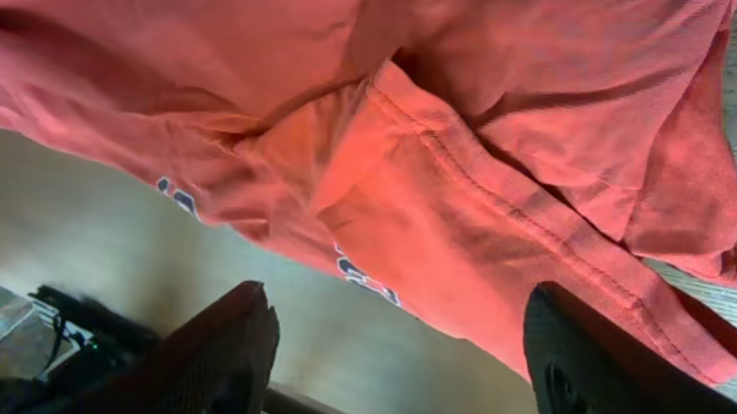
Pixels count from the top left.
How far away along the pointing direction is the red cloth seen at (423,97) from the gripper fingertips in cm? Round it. Approximately 9 centimeters.
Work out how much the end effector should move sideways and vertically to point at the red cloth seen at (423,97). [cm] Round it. 1 centimeter right, 3 centimeters up.
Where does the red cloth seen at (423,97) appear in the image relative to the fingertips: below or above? The red cloth seen at (423,97) appears above the fingertips in the image.
